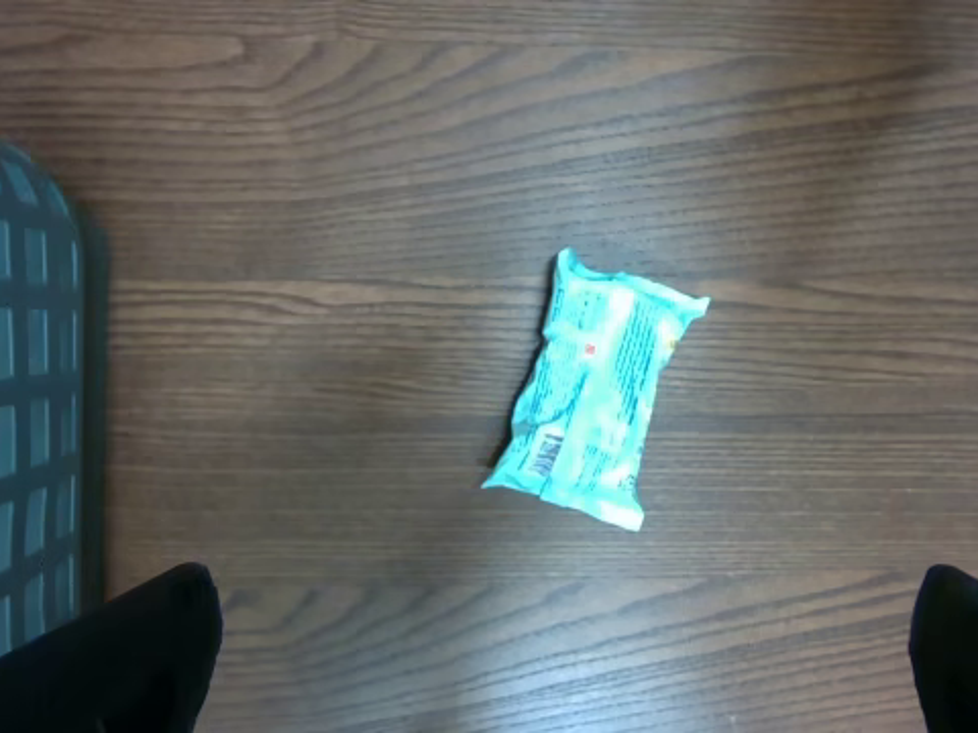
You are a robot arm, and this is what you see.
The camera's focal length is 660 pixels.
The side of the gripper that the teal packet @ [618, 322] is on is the right.
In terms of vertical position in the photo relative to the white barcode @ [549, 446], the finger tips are further down.
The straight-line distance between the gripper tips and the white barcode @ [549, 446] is 23.4 cm.
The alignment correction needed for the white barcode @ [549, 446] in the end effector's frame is 0.2 cm left and 10.8 cm down.
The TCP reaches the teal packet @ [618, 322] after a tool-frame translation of 3.2 cm right, 5.1 cm down and 23.2 cm forward.
